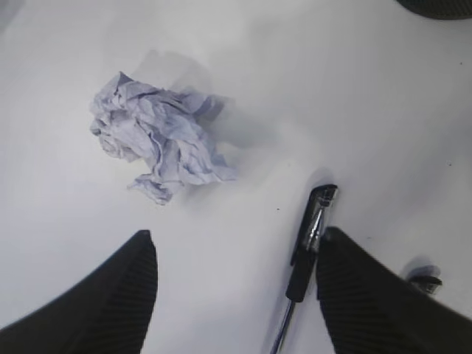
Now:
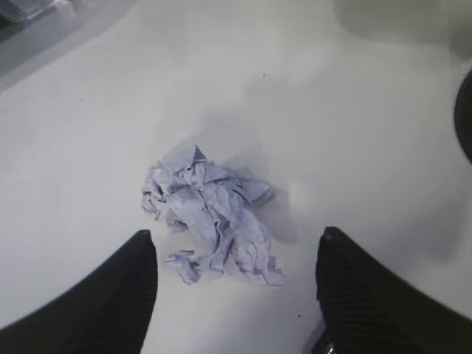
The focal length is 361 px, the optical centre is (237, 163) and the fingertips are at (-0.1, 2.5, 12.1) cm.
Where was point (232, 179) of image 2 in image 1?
[161, 93]
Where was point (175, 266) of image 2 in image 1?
[139, 189]
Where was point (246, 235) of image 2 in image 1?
[180, 137]
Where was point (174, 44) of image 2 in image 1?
out of view
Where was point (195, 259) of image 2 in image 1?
[155, 179]
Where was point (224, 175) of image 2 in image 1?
[149, 89]
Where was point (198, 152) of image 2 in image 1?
[124, 76]
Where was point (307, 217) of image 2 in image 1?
[260, 117]
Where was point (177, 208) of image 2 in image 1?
[116, 133]
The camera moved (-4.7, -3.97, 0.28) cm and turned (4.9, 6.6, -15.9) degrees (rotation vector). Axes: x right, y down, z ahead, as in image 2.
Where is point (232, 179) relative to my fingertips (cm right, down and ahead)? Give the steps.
Match in image 1: (161, 93)
Lens distortion: small
With the camera's turn undone = (161, 93) rotated by (-4.9, -6.6, 15.9) degrees = (137, 99)
Disparity in x = 137 − 232 = -95 px
Pixels from centre = 137 − 237 = -100 px
Depth = (focal length × move right − pixels from centre × move ahead) / disparity = (361 × (-4.7) − (-100) × 0.28) / (-95) = (-1696.7 − (-28)) / (-95) = -1668.7 / (-95) = 17.6 cm
Right of the camera = (x − centre x) × depth / focal length = (232 − 237) × 17.6 / 361 = -0.2 cm
Down from the camera = (y − centre y) × depth / focal length = (179 − 163) × 17.6 / 361 = 0.8 cm
From the fingertips = (right, down, depth) − fingertips = (-0.2, 0.8, 17.6) − (-0.1, 2.5, 12.1) = (-0.1, -1.7, 5.5) cm
If I closed now, would that point be between the fingertips? no
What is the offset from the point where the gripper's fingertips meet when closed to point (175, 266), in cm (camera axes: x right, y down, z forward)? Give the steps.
Match in image 1: (139, 189)
Lens distortion: small
With the camera's turn undone = (139, 189) rotated by (-4.9, -6.6, 15.9) degrees = (84, 186)
Disparity in x = 84 − 175 = -91 px
Pixels from centre = 84 − 237 = -153 px
Depth = (focal length × move right − pixels from centre × move ahead) / disparity = (361 × (-4.7) − (-153) × 0.28) / (-91) = (-1696.7 − (-42.84)) / (-91) = -1653.86 / (-91) = 18.2 cm
Right of the camera = (x − centre x) × depth / focal length = (175 − 237) × 18.2 / 361 = -3.1 cm
Down from the camera = (y − centre y) × depth / focal length = (266 − 163) × 18.2 / 361 = 5.2 cm
From the fingertips = (right, down, depth) − fingertips = (-3.1, 5.2, 18.2) − (-0.1, 2.5, 12.1) = (-3.0, 2.7, 6.1) cm
If I closed now, would that point be between the fingertips? no
